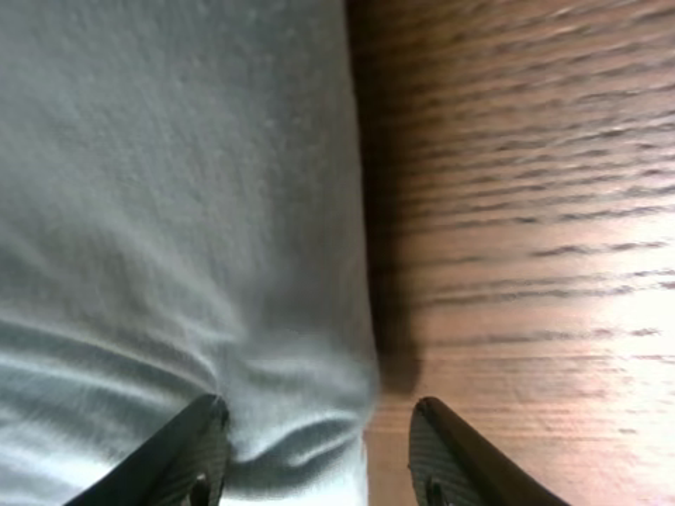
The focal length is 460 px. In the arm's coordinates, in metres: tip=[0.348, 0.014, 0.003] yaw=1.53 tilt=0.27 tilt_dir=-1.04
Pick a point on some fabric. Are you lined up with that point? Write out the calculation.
Fabric: pixel (118, 239)
Going straight down, the gripper lands at: (315, 418)
Error right in the picture: about -0.037 m
Error up in the picture: about 0.039 m
Picture right, in the arm's axes = (cos(yaw), sin(yaw)) = (cos(1.53), sin(1.53)) = (0.041, 0.999)
Picture up, in the arm's axes = (-sin(yaw), cos(yaw)) = (-0.999, 0.041)
Move = error right * picture right + error up * picture up = -0.037 * (0.041, 0.999) + 0.039 * (-0.999, 0.041) = (-0.040, -0.035) m
Target = tip + move = (0.348, 0.014) + (-0.040, -0.035) = (0.308, -0.021) m
Distance to move = sqrt((-0.040)^2 + (-0.035)^2) = 0.053 m
Lined up (within 0.02 m)? 0.053 >= 0.02, so no
